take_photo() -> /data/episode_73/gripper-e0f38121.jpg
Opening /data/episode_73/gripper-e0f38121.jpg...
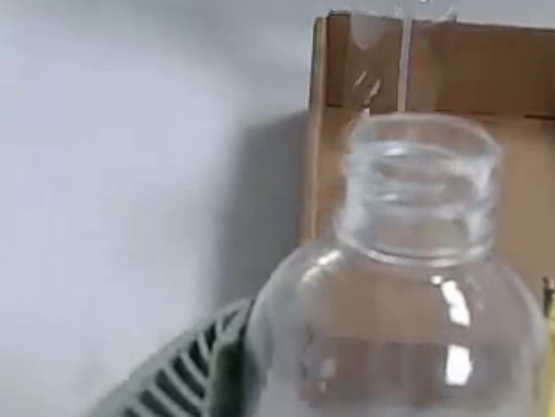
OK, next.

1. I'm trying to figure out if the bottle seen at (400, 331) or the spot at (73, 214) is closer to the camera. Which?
bottle seen at (400, 331)
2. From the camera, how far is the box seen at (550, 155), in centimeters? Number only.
41.1
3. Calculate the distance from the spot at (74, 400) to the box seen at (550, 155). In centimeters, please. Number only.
26.0
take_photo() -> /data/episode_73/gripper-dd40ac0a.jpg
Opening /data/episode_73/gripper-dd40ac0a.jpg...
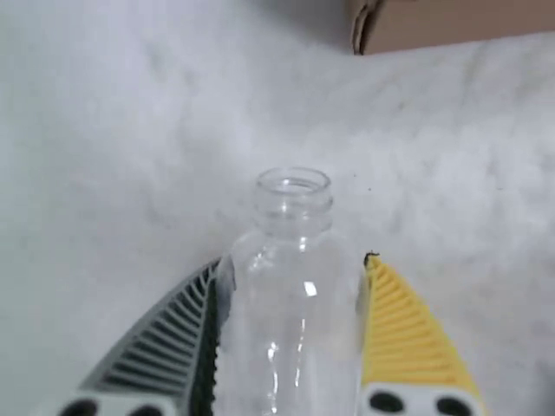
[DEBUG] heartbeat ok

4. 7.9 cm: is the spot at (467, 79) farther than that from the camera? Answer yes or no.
Yes
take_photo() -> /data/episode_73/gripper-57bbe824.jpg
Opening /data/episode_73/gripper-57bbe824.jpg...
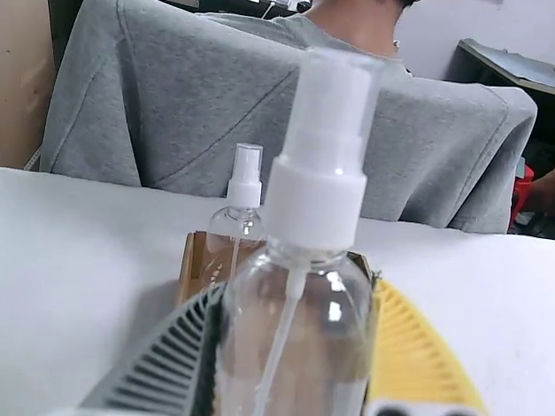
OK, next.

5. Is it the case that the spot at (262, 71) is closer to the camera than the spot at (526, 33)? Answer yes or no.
Yes
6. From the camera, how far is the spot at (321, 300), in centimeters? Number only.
9.6
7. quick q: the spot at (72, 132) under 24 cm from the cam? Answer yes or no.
No
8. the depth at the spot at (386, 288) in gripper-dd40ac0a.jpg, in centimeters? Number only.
11.3
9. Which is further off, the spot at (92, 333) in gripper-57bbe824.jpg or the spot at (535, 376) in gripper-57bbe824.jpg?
spot at (535, 376) in gripper-57bbe824.jpg
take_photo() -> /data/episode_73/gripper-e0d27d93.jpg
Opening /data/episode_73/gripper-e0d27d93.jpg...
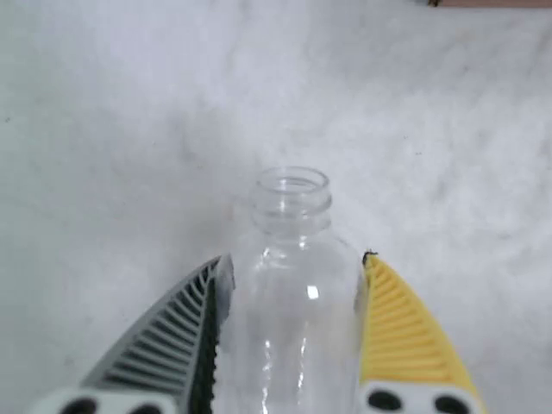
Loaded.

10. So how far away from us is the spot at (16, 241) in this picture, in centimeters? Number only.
16.1
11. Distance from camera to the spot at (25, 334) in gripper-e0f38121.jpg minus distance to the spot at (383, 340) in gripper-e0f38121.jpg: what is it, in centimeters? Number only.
23.0
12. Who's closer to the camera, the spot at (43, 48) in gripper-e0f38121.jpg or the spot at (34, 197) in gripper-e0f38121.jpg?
spot at (34, 197) in gripper-e0f38121.jpg
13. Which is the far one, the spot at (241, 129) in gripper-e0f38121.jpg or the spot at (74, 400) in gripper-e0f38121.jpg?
spot at (241, 129) in gripper-e0f38121.jpg
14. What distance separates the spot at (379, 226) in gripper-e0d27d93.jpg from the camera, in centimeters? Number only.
14.6
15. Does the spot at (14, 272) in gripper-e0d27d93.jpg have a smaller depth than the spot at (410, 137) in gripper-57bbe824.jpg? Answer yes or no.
Yes
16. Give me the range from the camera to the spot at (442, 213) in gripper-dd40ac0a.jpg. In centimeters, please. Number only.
14.5
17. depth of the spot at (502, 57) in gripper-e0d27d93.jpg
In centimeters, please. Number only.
13.2
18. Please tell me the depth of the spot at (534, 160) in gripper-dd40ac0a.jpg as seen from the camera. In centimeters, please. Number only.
13.9
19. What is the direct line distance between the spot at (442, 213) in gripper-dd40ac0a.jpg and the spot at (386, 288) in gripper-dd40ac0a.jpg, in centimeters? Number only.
4.8
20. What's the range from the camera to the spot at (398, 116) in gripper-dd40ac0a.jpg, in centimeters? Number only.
14.3
